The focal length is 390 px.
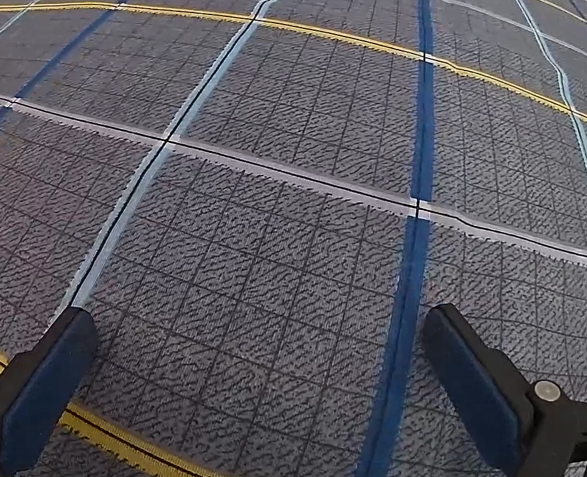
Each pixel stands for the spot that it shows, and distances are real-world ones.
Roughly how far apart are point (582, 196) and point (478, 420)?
13.7 cm

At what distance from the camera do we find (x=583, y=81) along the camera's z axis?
0.686ft

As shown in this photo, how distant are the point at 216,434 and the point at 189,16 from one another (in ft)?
0.743

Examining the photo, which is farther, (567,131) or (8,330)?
(567,131)

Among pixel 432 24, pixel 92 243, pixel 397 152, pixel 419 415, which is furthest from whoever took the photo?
pixel 432 24

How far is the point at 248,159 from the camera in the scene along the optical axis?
14.9 cm

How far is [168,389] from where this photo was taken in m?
0.103

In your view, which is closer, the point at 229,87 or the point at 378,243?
the point at 378,243

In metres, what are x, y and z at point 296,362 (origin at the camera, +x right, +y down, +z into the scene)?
(0.001, 0.037, 0.111)

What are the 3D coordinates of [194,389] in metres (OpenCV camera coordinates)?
(-0.028, 0.045, 0.104)

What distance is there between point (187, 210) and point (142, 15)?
0.164 meters

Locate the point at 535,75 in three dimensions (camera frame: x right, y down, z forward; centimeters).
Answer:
(16.2, -10.0, 20.2)

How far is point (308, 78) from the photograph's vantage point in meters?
0.178

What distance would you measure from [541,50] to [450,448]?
0.274 metres

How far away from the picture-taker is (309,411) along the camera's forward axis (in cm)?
10.3

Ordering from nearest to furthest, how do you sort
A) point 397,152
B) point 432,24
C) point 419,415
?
point 419,415, point 397,152, point 432,24

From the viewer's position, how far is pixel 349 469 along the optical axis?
95 mm

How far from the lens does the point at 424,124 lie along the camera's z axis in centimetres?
16.5

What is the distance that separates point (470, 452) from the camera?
9.7 cm

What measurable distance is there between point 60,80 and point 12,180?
0.071 meters

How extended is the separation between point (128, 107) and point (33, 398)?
138 millimetres

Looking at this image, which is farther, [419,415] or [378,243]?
[378,243]

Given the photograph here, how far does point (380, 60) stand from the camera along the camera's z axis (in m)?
0.191
